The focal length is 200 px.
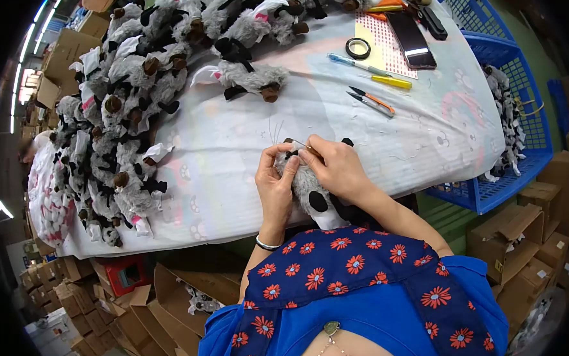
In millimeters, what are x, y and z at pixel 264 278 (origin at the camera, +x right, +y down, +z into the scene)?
(-27, 131, 233)

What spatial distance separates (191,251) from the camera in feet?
5.721

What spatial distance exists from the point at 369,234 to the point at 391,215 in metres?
0.058

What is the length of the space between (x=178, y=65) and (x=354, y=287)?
0.511m

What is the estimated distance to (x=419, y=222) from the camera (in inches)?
10.36

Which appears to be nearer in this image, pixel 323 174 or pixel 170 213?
pixel 323 174

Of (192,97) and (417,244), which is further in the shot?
(192,97)

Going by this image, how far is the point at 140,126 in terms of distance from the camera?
0.406m

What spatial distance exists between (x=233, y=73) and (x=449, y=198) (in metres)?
1.021

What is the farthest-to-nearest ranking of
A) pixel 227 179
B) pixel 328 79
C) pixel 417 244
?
1. pixel 227 179
2. pixel 328 79
3. pixel 417 244

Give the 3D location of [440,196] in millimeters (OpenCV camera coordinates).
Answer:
(812, 92, 790)

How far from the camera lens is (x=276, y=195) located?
0.313 meters

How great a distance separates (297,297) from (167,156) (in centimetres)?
45.2

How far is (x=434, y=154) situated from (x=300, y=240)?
30.8cm

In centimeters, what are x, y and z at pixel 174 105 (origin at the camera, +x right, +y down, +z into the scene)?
(-26.7, -17.5, 40.3)

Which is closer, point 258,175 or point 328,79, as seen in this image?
point 258,175

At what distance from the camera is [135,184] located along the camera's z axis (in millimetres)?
379

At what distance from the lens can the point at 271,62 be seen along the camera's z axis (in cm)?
38.1

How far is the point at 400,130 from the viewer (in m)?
0.329

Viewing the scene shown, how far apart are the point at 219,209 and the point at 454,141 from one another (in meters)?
0.538

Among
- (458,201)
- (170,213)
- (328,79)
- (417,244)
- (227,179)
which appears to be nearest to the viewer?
(417,244)

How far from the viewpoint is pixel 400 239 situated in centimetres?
21.3

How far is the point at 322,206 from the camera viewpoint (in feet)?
0.890
